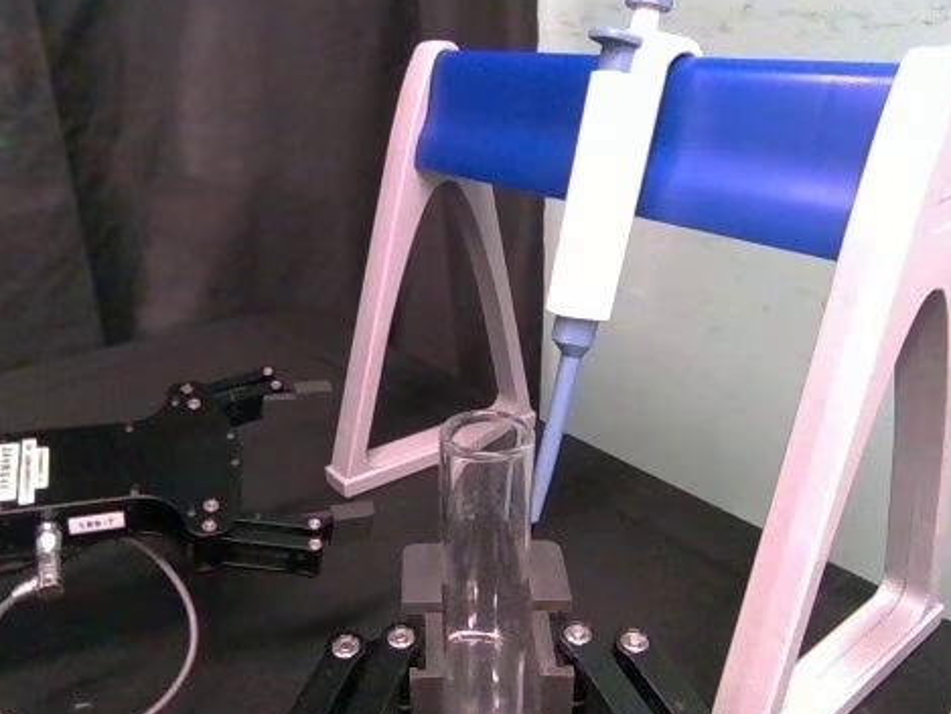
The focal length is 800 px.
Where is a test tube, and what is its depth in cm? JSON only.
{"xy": [487, 573], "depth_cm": 14.3}
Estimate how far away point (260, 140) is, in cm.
77.0
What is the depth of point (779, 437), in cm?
77.4
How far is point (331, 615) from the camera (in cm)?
41.1
